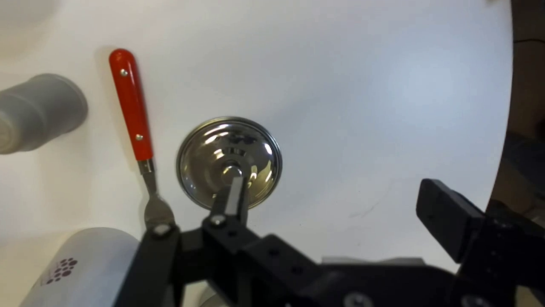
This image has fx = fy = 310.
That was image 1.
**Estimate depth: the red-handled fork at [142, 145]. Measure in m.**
roughly 0.251 m

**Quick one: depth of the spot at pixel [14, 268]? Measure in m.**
roughly 0.287 m

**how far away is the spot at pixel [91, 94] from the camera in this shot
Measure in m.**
roughly 0.245 m

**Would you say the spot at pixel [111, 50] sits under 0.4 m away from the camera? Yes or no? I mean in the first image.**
yes

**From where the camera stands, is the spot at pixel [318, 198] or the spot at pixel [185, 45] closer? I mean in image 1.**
the spot at pixel [185, 45]

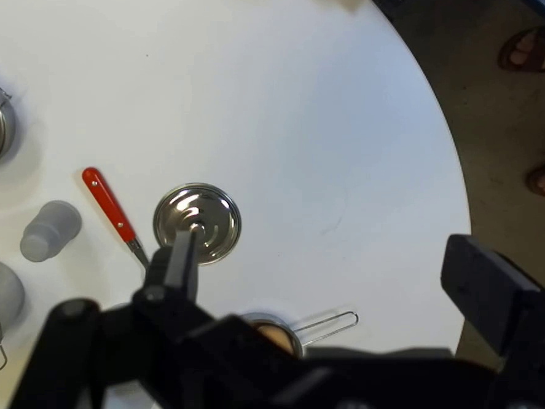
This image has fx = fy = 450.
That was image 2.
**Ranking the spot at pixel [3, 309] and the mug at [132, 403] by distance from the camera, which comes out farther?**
the mug at [132, 403]

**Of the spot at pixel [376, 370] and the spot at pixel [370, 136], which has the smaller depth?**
the spot at pixel [376, 370]

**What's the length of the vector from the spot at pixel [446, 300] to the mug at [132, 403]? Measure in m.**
roughly 0.394 m

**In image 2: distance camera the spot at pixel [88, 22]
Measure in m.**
roughly 0.410 m

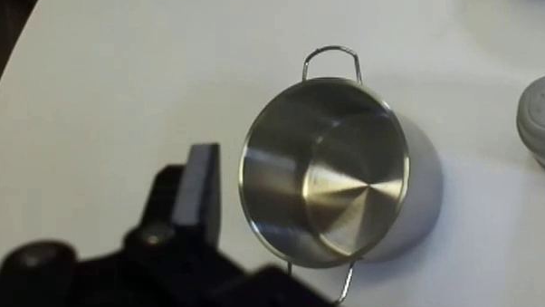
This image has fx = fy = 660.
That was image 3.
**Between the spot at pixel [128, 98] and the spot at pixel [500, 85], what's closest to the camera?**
the spot at pixel [500, 85]

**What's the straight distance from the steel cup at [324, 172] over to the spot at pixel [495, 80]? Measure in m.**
roughly 0.114 m

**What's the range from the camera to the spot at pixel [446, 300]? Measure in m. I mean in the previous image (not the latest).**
roughly 0.542 m

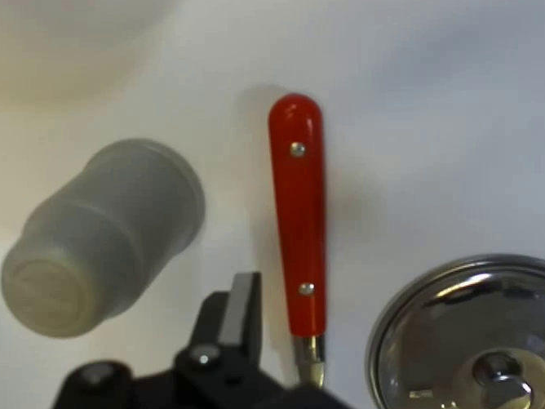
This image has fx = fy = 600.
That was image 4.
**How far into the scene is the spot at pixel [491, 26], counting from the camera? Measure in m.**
roughly 0.189 m

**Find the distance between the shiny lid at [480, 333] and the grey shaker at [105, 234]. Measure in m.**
roughly 0.134 m

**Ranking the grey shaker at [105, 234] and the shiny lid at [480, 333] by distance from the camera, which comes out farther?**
the shiny lid

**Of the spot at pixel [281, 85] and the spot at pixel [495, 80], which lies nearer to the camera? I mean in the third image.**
the spot at pixel [495, 80]

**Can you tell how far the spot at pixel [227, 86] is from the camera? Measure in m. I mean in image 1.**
roughly 0.257 m

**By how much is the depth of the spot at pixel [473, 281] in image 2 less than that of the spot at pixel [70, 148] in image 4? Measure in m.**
0.073 m

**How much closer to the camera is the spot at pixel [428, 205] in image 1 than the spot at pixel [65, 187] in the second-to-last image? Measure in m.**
0.405 m

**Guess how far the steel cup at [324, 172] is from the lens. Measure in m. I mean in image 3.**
roughly 0.408 m

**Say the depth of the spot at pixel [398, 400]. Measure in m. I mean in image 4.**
roughly 0.222 m

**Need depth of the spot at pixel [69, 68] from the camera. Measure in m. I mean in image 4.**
roughly 0.214 m

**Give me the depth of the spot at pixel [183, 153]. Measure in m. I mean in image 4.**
roughly 0.217 m

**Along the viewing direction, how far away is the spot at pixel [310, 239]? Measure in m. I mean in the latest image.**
roughly 0.208 m

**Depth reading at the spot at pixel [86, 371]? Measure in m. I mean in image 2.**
roughly 0.085 m

